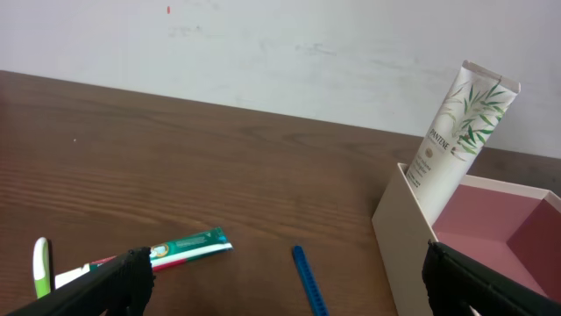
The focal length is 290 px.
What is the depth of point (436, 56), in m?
0.550
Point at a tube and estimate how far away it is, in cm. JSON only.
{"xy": [482, 93], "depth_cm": 23.4}
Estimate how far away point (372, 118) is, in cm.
62.0
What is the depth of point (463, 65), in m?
0.257
